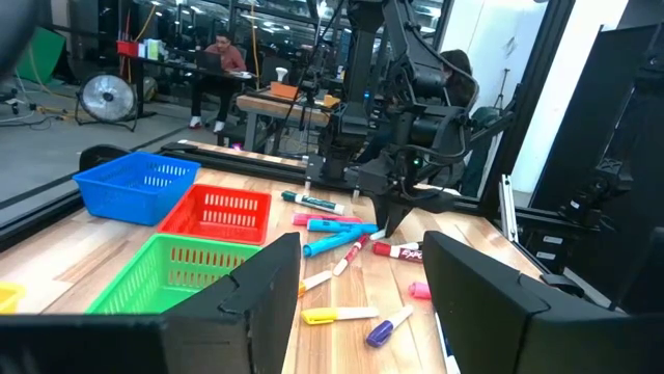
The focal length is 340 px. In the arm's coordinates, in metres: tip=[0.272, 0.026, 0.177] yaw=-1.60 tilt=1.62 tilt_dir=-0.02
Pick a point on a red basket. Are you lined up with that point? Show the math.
Red basket: pixel (223, 214)
Going straight down, the gripper lands: below the picture
Error right in the picture ~ -0.158 m
Error up in the picture ~ 0.371 m
Picture right, in the arm's axes = (cos(yaw), sin(yaw)) = (cos(-1.60), sin(-1.60)) = (-0.029, -1.000)
Picture up, in the arm's axes = (-sin(yaw), cos(yaw)) = (1.000, -0.029)
Move = error right * picture right + error up * picture up = -0.158 * (-0.029, -1.000) + 0.371 * (1.000, -0.029) = (0.376, 0.147) m
Target = tip + move = (0.272, 0.026) + (0.376, 0.147) = (0.648, 0.173) m
Distance to move = sqrt(0.376**2 + 0.147**2) = 0.404 m
Lined up (within 0.02 m)? 0.404 >= 0.02, so no
